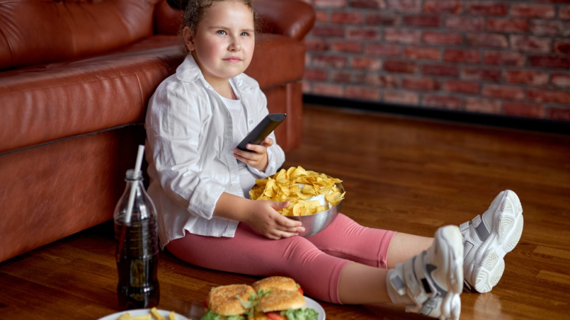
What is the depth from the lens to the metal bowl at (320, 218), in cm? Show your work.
Opposite edges: (289, 218), (341, 183)
Actual size across the line of sight ≈ 13.5 cm
Apparent size = √((341 − 289)² + (218 − 183)²) = 63 px
Focal length ≈ 580 px
Distance = focal length × actual size / apparent size = 580 × 13.5 / 63 = 124.3 cm
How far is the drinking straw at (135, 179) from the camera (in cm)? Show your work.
Opposite edges: (142, 145), (126, 223)
Actual size across the line of sight ≈ 14.6 cm
Apparent size = √((142 − 126)² + (223 − 145)²) = 80 px
Distance = focal length × actual size / apparent size = 580 × 14.6 / 80 = 105.8 cm
